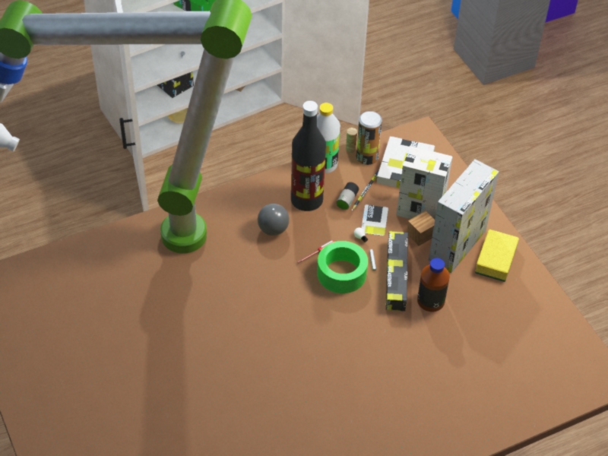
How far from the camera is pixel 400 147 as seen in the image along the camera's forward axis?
112.04 inches

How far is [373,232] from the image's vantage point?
2706mm

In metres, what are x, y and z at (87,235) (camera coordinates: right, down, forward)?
(-0.491, 0.018, 2.683)

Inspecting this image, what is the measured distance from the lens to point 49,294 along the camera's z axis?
8.447 ft

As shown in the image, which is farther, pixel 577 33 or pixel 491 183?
pixel 577 33

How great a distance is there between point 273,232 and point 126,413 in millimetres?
536

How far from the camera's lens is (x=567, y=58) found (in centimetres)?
414.1

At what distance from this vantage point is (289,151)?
3.82 m

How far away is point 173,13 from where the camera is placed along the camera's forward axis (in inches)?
87.01

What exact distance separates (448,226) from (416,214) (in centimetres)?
19.0

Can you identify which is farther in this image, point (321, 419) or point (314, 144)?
point (314, 144)

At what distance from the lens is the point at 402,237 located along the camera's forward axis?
2.65 meters

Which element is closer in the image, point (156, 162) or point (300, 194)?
point (300, 194)

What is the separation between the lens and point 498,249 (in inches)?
103.83

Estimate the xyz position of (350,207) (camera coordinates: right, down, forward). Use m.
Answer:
(0.109, -0.047, 2.755)

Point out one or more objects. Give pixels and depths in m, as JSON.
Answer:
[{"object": "ball", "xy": [273, 220], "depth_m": 2.642}, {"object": "box", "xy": [463, 214], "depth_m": 2.487}]

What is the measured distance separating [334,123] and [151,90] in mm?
1193

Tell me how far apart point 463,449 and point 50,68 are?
2.29 m
